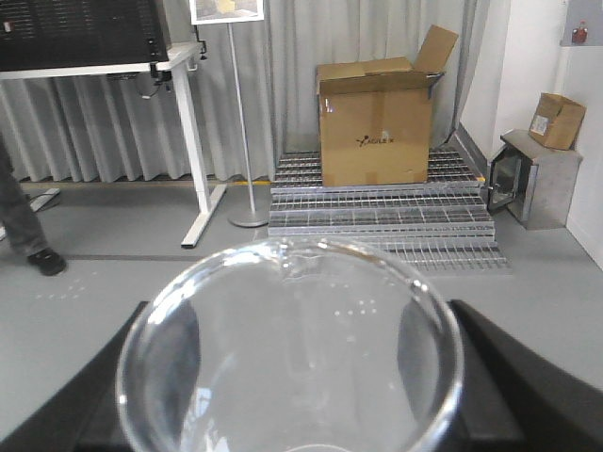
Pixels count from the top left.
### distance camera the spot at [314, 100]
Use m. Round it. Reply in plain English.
2.7 m.

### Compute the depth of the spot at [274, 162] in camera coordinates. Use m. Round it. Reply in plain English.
It's roughly 2.7 m from the lens.

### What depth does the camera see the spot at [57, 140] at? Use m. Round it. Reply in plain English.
2.8 m.

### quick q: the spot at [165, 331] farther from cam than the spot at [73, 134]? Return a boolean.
False

